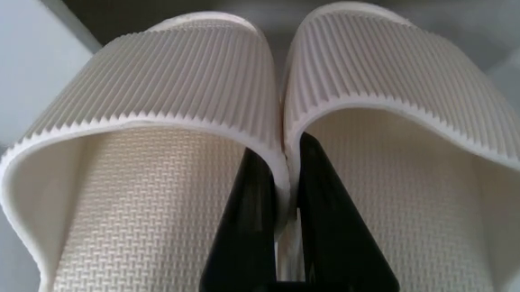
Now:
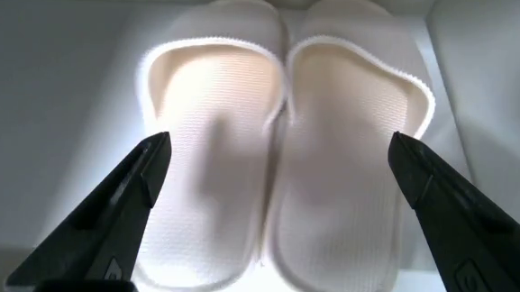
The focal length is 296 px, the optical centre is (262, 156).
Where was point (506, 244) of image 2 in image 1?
on the gripper
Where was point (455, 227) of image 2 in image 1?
on the gripper
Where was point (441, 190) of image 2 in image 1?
on the gripper
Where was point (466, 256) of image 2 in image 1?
on the gripper
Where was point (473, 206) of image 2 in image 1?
on the gripper
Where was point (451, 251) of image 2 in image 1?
on the gripper
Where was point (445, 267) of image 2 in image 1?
on the gripper
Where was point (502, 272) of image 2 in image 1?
on the gripper
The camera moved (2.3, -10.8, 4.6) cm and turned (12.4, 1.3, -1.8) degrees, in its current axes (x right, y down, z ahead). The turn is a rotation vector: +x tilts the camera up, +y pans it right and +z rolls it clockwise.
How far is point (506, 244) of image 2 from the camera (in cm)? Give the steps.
In image 1: it moves with the camera, so can't triangulate
Depth ≈ 7.2 cm
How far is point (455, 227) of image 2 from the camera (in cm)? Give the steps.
In image 1: it moves with the camera, so can't triangulate
Depth ≈ 8.5 cm
